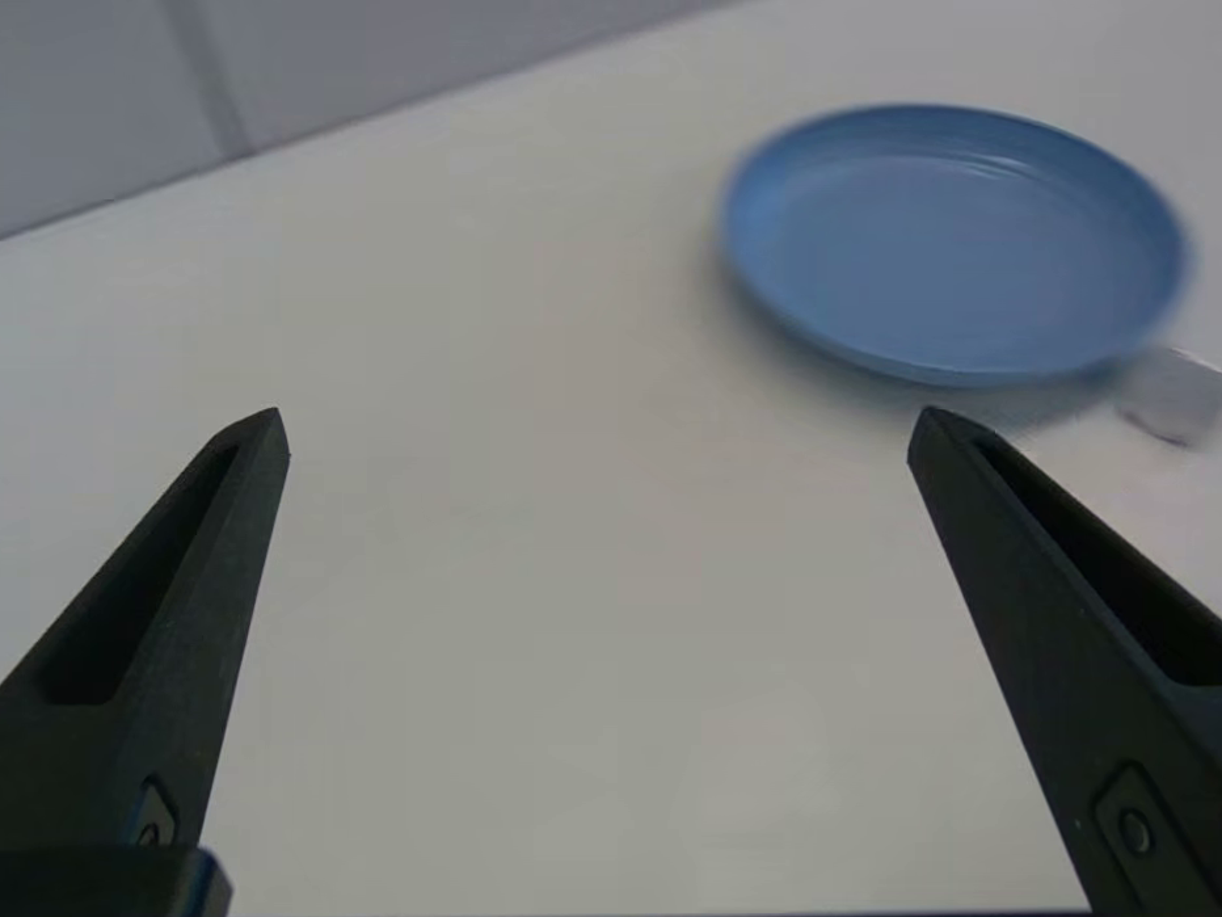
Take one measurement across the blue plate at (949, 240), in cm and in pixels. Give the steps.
Physical size ≈ 19.5 cm
Edge pixels: (725, 208), (1180, 284)
Size in the image = √((1180 - 725)² + (284 - 208)²) = 461 px
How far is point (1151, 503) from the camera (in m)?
0.309
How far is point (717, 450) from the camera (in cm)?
34.5
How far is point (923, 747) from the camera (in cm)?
26.3
